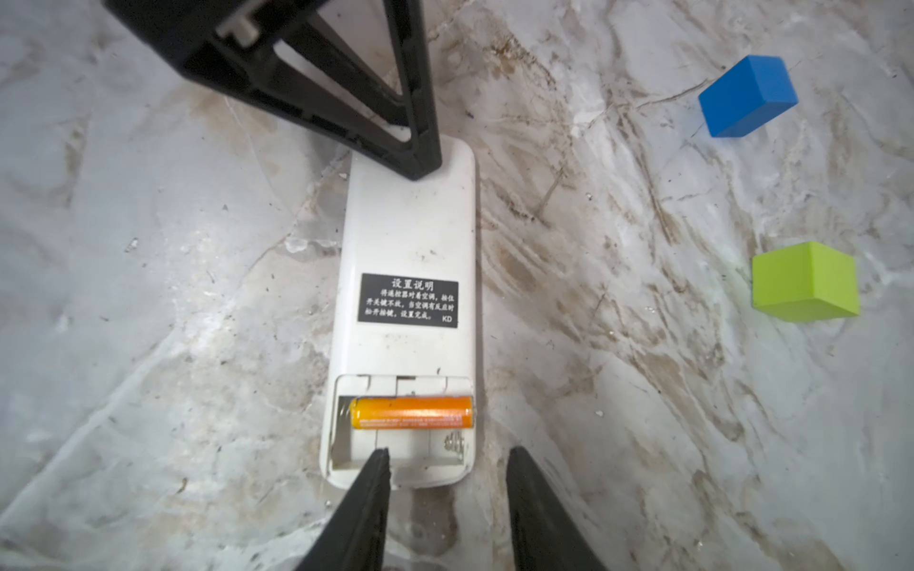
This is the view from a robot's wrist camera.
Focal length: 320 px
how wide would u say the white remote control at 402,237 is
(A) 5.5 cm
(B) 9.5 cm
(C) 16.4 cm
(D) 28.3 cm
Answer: (A) 5.5 cm
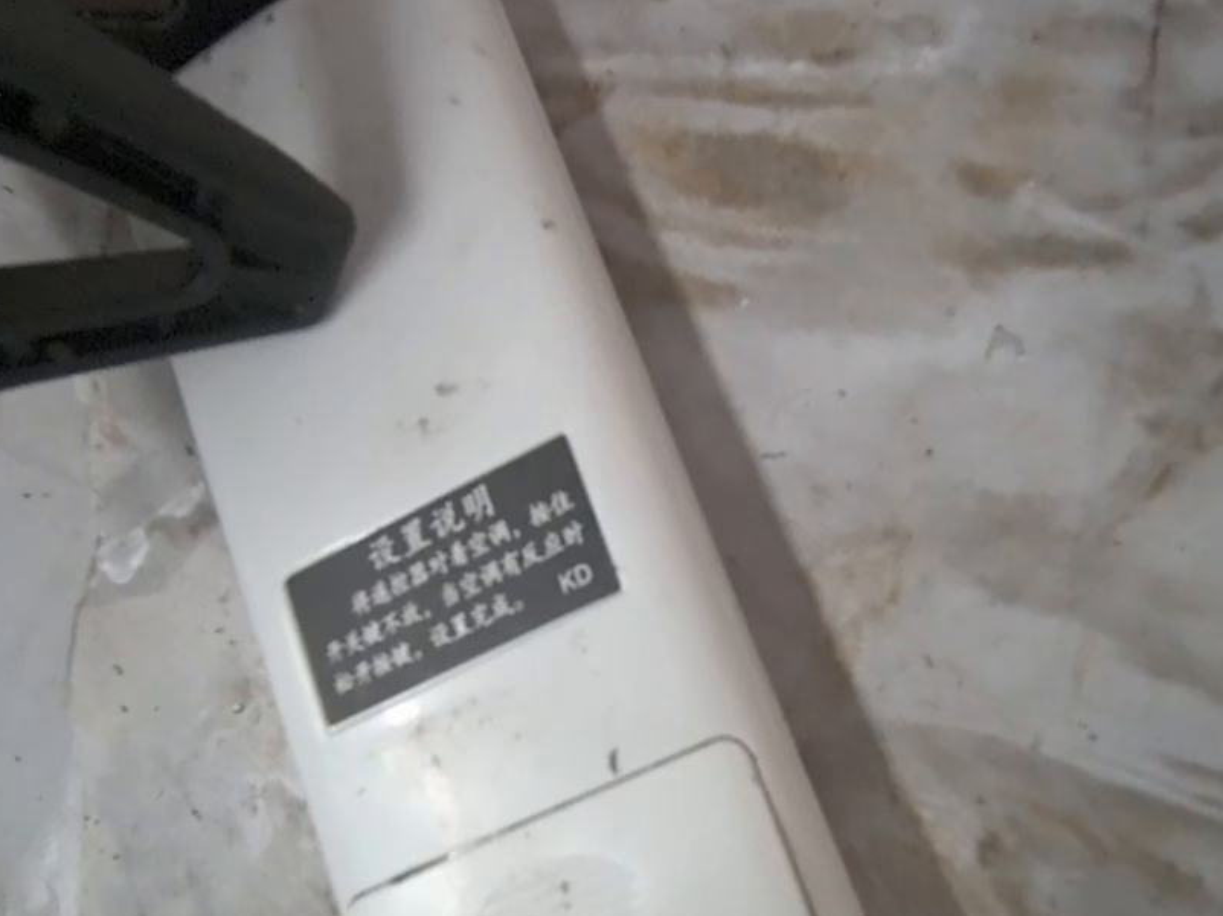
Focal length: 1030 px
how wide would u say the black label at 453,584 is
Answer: 1.7 cm.
